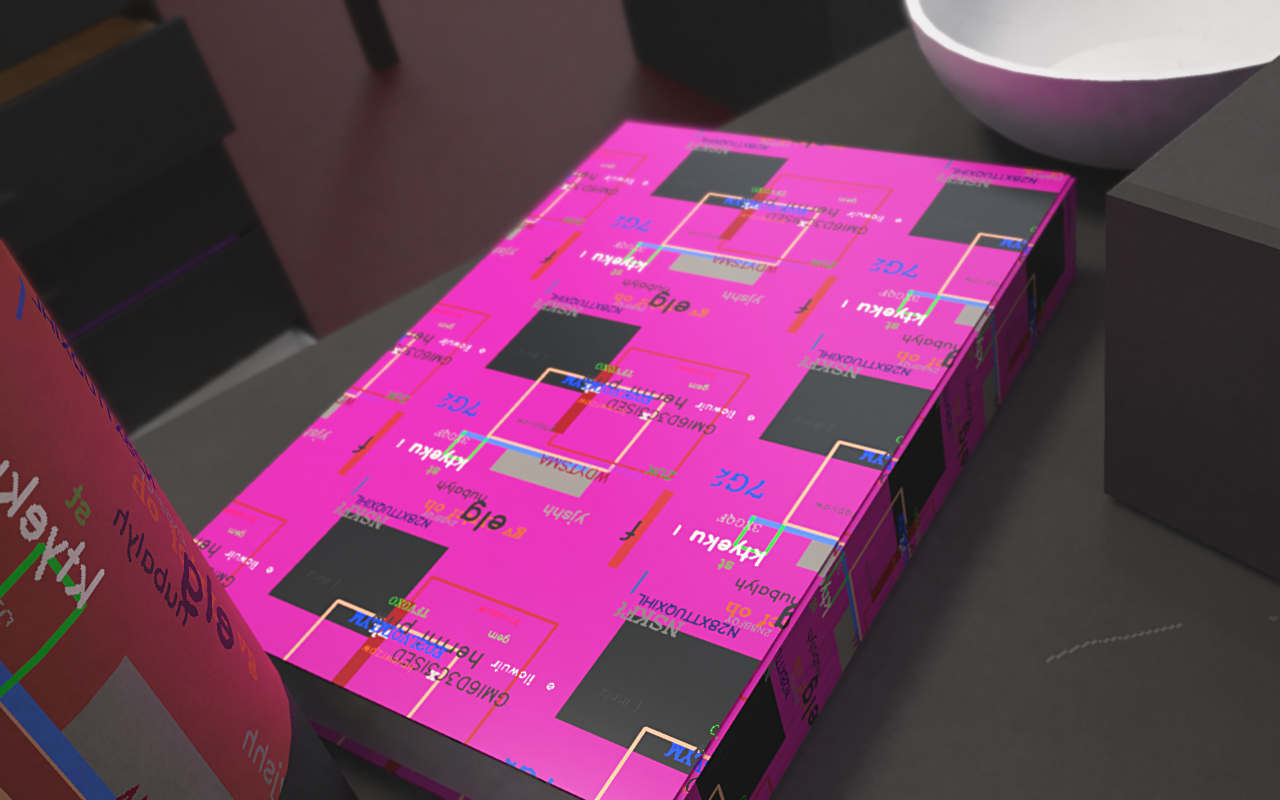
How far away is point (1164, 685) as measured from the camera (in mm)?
224

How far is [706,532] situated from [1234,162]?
10.6 centimetres

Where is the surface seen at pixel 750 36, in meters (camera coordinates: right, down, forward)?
(0.164, -0.540, 1.954)

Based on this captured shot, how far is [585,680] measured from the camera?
217 mm

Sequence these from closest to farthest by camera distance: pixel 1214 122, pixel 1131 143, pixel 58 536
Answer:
pixel 58 536 < pixel 1214 122 < pixel 1131 143

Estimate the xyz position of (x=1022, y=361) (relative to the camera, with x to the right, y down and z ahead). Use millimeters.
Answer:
(85, -9, 291)

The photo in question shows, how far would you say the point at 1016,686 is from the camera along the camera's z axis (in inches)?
9.05

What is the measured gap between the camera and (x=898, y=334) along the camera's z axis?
0.266 metres

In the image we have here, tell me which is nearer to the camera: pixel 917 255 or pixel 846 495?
pixel 846 495

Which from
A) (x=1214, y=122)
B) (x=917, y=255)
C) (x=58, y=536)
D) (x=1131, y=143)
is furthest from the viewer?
(x=1131, y=143)

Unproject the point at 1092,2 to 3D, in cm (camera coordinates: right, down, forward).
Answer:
(13.1, -11.5, 38.1)

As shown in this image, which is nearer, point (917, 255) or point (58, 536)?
point (58, 536)

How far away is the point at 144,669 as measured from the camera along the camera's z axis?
168 mm

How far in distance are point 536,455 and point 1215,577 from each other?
0.129 metres

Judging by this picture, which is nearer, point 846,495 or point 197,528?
point 846,495

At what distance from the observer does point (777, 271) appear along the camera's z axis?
0.955ft

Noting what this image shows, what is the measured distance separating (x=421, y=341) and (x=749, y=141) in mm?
101

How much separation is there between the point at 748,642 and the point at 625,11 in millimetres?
2174

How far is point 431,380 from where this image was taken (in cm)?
28.9

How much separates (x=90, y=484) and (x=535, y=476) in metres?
0.107

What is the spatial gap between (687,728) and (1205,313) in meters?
0.106

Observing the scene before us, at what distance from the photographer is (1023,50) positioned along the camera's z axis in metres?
0.376

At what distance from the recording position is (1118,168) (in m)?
0.328
